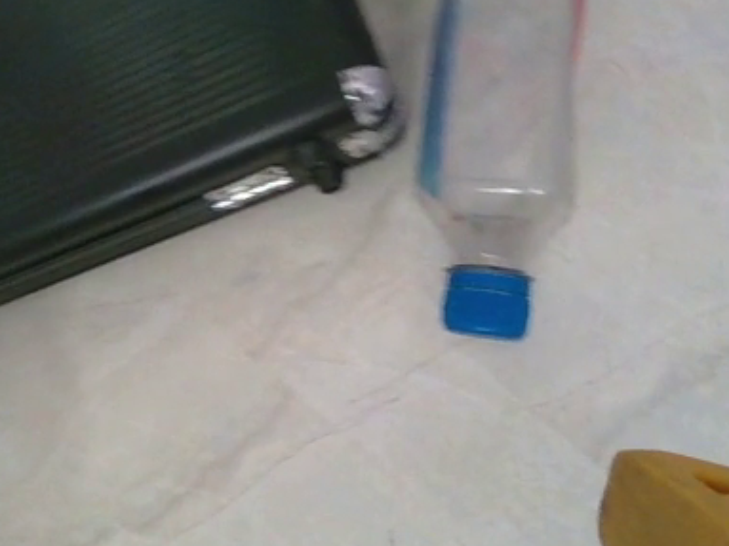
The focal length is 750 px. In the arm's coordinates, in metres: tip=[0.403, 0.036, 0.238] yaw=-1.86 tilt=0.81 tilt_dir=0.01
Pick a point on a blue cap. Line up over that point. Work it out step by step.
Blue cap: at (486, 299)
Going straight down, the gripper lands at: (435, 462)
Offset right in the image ~ 0.026 m
Offset up in the image ~ 0.055 m
Image right, in the arm's axes = (cos(yaw), sin(yaw)) = (cos(-1.86), sin(-1.86)) = (-0.285, -0.958)
Image up, in the arm's axes = (-sin(yaw), cos(yaw)) = (0.958, -0.285)
Move = offset right * image right + offset up * image up = 0.026 * (-0.285, -0.958) + 0.055 * (0.958, -0.285) = (0.045, -0.041) m
Target = tip + move = (0.403, 0.036) + (0.045, -0.041) = (0.448, -0.005) m
Distance to move = sqrt(0.045**2 + (-0.041)**2) = 0.061 m
Lined up to begin with (within 0.02 m)? 0.061 >= 0.02, so no
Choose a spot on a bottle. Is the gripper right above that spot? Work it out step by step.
Bottle: at (499, 175)
Going straight down, the gripper lands at: (435, 462)
Offset right in the image ~ 0.034 m
Offset up in the image ~ 0.095 m
Image right, in the arm's axes = (cos(yaw), sin(yaw)) = (cos(-1.86), sin(-1.86)) = (-0.285, -0.958)
Image up, in the arm's axes = (-sin(yaw), cos(yaw)) = (0.958, -0.285)
Move = offset right * image right + offset up * image up = 0.034 * (-0.285, -0.958) + 0.095 * (0.958, -0.285) = (0.081, -0.060) m
Target = tip + move = (0.403, 0.036) + (0.081, -0.060) = (0.484, -0.024) m
Distance to move = sqrt(0.081**2 + (-0.060)**2) = 0.101 m
Lined up (within 0.02 m)? 0.101 >= 0.02, so no
